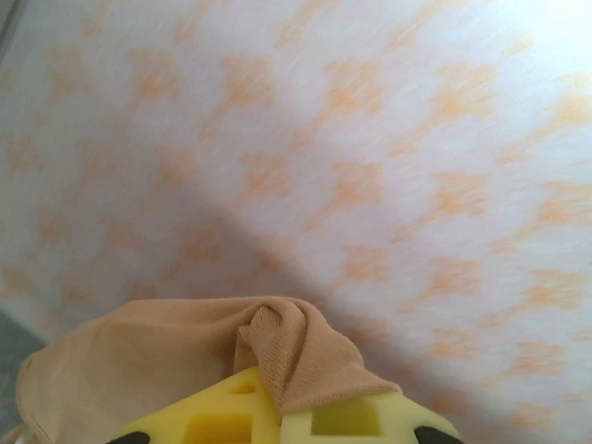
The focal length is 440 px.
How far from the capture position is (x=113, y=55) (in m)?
0.407

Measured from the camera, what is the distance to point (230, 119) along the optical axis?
41.9 centimetres

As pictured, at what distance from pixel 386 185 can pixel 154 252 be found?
279 millimetres

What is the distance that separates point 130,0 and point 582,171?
423mm

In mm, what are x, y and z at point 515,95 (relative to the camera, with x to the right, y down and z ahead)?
(180, -104, 364)

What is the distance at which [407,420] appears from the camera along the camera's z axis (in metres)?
0.071

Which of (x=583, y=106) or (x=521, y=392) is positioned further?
(x=521, y=392)

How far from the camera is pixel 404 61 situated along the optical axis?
367mm

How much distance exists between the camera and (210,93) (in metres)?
0.409

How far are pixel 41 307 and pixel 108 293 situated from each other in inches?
4.64

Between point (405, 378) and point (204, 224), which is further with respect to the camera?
point (405, 378)

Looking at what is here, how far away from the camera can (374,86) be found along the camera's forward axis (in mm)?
381

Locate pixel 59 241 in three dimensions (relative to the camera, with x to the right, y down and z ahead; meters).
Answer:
(-0.295, 0.024, 0.532)

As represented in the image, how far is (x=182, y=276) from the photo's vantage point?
525 mm

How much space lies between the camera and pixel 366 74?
1.236 feet

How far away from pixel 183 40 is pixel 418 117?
0.726 ft

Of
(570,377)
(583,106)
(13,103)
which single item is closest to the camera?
(583,106)

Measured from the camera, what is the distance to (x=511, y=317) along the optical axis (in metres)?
0.471

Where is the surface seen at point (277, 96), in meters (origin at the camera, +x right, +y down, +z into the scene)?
(-0.018, -0.115, 0.400)

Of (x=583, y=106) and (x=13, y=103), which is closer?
(x=583, y=106)

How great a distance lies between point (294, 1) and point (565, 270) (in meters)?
0.356

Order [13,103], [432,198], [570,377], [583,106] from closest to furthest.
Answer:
[583,106], [432,198], [13,103], [570,377]

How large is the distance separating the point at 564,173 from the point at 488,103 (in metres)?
0.094
